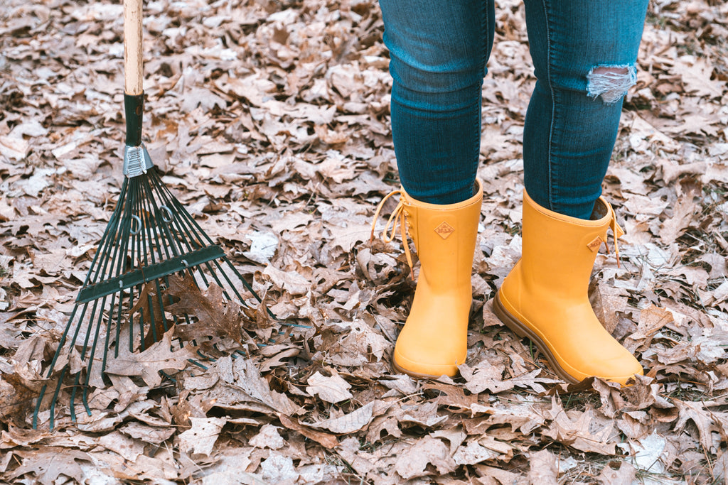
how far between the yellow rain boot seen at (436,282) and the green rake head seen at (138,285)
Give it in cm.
44 cm
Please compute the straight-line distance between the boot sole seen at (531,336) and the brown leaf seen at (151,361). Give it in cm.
54 cm
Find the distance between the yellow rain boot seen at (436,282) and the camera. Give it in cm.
119 cm
